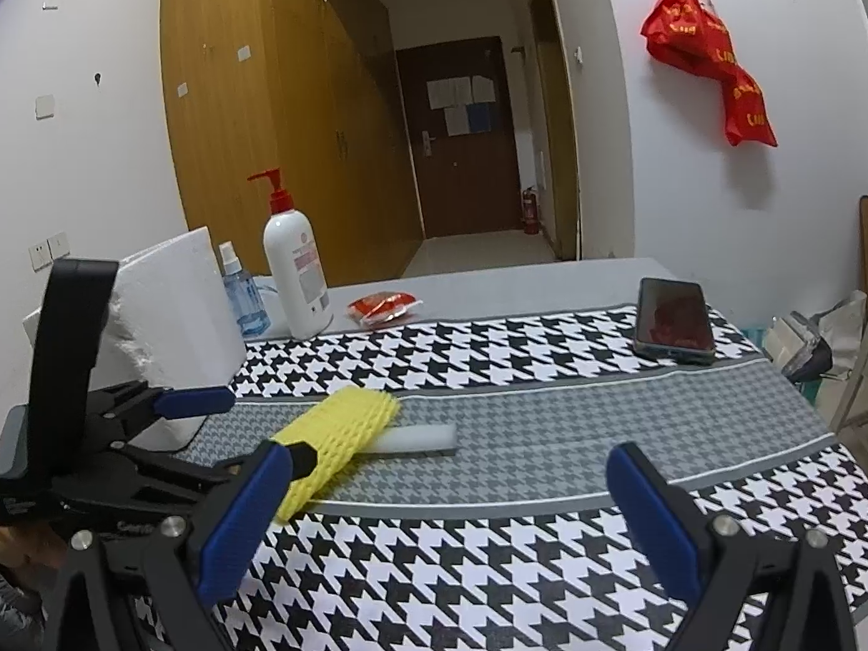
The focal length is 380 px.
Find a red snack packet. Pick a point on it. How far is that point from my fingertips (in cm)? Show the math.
Where the fingertips would meet: at (451, 439), depth ≈ 12.9 cm
Red snack packet: at (372, 311), depth ≈ 40.7 cm
Ahead = object depth - fingertip depth = 40.7 - 12.9 = 27.8 cm
Right of the fingertips ≈ -8.2 cm
Down from the fingertips ≈ -6.1 cm
Distance = sqrt(ahead^2 + right^2 + down^2) = sqrt(27.8^2 + (-8.2)^2 + (-6.1)^2) = 29.6 cm
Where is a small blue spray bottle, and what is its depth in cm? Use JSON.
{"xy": [240, 288], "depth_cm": 43.4}
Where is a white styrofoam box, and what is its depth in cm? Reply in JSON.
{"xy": [171, 333], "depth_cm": 26.6}
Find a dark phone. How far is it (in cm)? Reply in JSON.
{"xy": [674, 324], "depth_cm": 30.7}
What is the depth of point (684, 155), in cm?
100.5
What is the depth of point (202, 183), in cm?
131.9
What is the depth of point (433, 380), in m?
0.31
